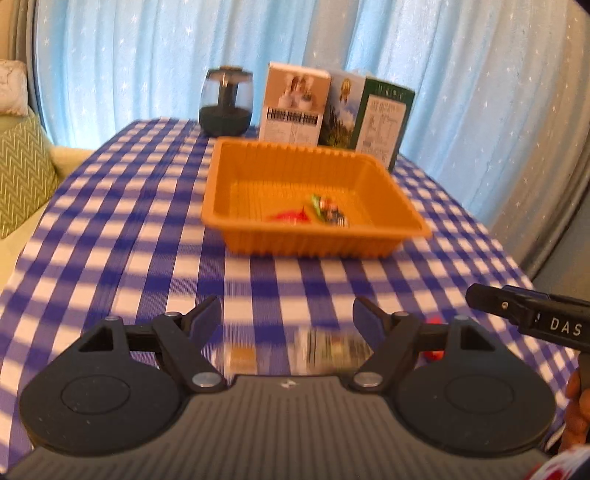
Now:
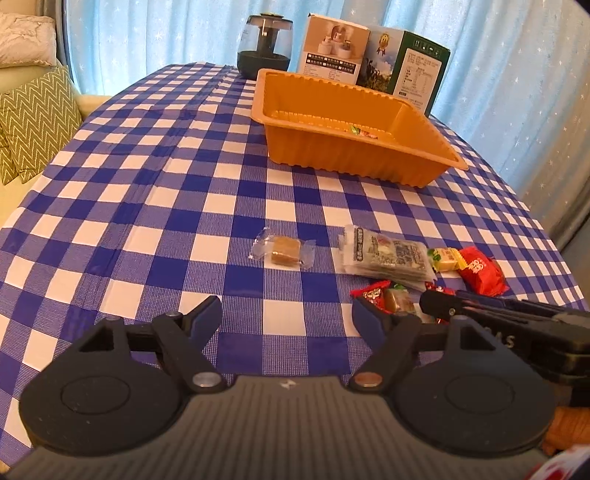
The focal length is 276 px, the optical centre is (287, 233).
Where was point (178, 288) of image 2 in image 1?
hidden
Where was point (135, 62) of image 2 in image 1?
[104, 112]
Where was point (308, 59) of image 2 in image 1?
[269, 114]
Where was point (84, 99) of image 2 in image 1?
[56, 151]
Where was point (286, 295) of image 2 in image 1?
hidden
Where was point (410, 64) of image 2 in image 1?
[374, 112]
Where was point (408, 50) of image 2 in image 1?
[371, 97]
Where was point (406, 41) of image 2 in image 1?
[368, 88]
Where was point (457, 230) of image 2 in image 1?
[421, 297]
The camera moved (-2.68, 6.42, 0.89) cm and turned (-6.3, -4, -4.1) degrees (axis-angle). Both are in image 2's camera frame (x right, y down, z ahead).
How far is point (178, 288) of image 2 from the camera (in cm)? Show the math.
Same point in image 1: hidden, so can't triangulate
Depth ≈ 17.8 cm
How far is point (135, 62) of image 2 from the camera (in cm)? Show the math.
Same point in image 1: (104, 112)
Lens distortion: too large to triangulate
Depth ≈ 84.7 cm
